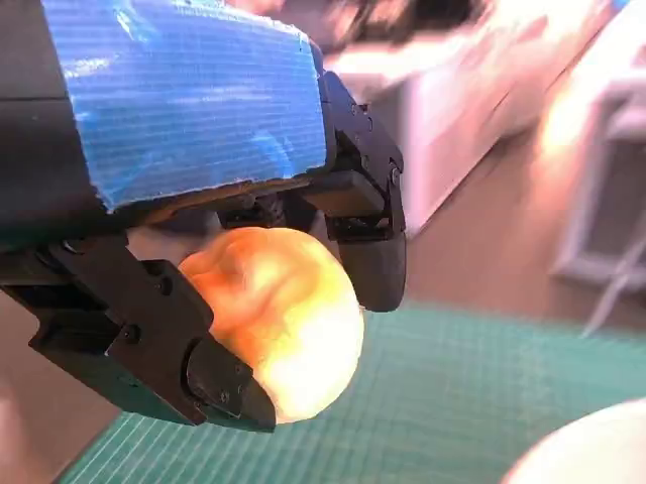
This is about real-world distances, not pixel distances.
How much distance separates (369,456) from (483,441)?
7.2 centimetres

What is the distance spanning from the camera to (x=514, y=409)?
260 mm

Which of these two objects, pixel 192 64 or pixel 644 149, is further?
pixel 644 149

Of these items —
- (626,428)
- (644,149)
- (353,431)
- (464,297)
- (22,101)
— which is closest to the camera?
(22,101)

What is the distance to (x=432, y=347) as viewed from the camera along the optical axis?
1.026ft

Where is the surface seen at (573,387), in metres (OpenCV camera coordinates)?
(0.174, 0.099, 0.271)

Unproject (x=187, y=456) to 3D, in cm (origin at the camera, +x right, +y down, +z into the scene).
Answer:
(-8.5, 13.4, 24.7)

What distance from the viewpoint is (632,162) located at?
3.308 ft

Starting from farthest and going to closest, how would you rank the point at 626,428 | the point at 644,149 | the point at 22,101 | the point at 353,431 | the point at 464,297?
1. the point at 464,297
2. the point at 644,149
3. the point at 353,431
4. the point at 626,428
5. the point at 22,101

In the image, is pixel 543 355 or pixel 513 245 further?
pixel 513 245

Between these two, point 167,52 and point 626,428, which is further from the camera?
point 626,428

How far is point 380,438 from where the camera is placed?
250mm

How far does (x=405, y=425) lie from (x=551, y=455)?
13.0cm

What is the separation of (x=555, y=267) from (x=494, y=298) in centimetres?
29.5

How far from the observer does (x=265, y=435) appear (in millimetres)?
257

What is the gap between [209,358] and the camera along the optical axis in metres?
0.09

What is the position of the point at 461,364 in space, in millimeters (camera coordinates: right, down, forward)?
(105, 90, 296)

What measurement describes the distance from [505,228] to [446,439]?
158.8cm

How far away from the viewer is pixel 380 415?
0.865 feet

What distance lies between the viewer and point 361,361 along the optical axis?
30.6cm

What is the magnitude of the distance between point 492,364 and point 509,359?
15 millimetres

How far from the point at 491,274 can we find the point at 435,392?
127.1 cm

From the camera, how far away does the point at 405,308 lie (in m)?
0.36
